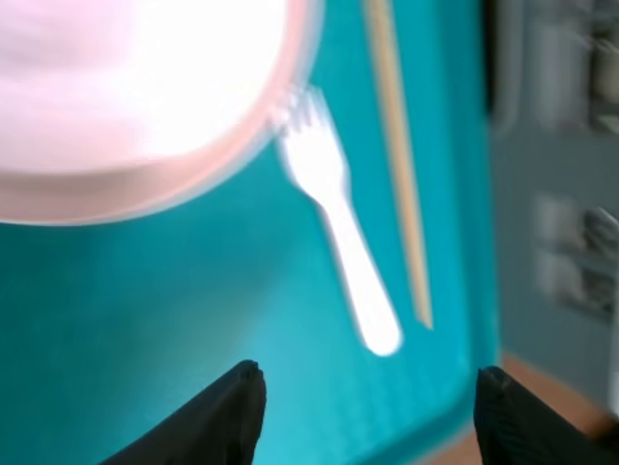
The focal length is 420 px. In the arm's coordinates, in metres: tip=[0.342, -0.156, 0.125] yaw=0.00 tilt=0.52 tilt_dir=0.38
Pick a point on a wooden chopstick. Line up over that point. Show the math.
Wooden chopstick: pixel (399, 169)
Where the gripper would land: (245, 239)
Gap right in the image ≈ 0.084 m
Gap up in the image ≈ 0.029 m
Image right, in the arm's axes = (cos(yaw), sin(yaw)) = (cos(0.00), sin(0.00)) = (1.000, 0.000)
Image up, in the arm's axes = (-sin(yaw), cos(yaw)) = (0.000, 1.000)
Move = gap right * image right + gap up * image up = 0.084 * (1.000, 0.000) + 0.029 * (0.000, 1.000) = (0.084, 0.029) m
New position = tip + move = (0.342, -0.156) + (0.084, 0.029) = (0.426, -0.127) m
Length of the move = sqrt(0.084^2 + 0.029^2) = 0.089 m
Lined up to begin with (within 0.02 m)? 0.089 >= 0.02, so no
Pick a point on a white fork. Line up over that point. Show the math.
White fork: pixel (338, 220)
Where the gripper would land: (245, 239)
Gap right in the image ≈ 0.046 m
Gap up in the image ≈ 0.006 m
Image right, in the arm's axes = (cos(yaw), sin(yaw)) = (cos(0.00), sin(0.00)) = (1.000, 0.000)
Image up, in the arm's axes = (-sin(yaw), cos(yaw)) = (0.000, 1.000)
Move = gap right * image right + gap up * image up = 0.046 * (1.000, 0.000) + 0.006 * (0.000, 1.000) = (0.046, 0.006) m
New position = tip + move = (0.342, -0.156) + (0.046, 0.006) = (0.388, -0.150) m
Length of the move = sqrt(0.046^2 + 0.006^2) = 0.046 m
Lined up to begin with (within 0.02 m)? 0.046 >= 0.02, so no
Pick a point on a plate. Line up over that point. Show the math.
Plate: pixel (114, 103)
Where the gripper would land: (245, 239)
Gap right in the image ≈ -0.048 m
Gap up in the image ≈ 0.062 m
Image right, in the arm's axes = (cos(yaw), sin(yaw)) = (cos(0.00), sin(0.00)) = (1.000, 0.000)
Image up, in the arm's axes = (-sin(yaw), cos(yaw)) = (0.000, 1.000)
Move = gap right * image right + gap up * image up = -0.048 * (1.000, 0.000) + 0.062 * (0.000, 1.000) = (-0.048, 0.062) m
New position = tip + move = (0.342, -0.156) + (-0.048, 0.062) = (0.294, -0.094) m
Length of the move = sqrt((-0.048)^2 + 0.062^2) = 0.078 m
Lined up to begin with (within 0.02 m)? 0.078 >= 0.02, so no
